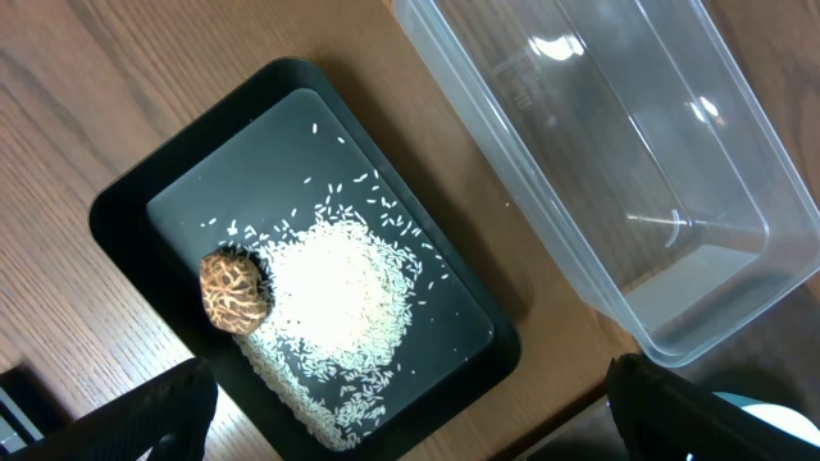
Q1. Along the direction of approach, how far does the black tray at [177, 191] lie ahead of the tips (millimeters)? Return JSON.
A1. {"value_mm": 222}

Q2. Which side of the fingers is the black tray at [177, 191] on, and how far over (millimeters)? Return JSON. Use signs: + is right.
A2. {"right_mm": -178}

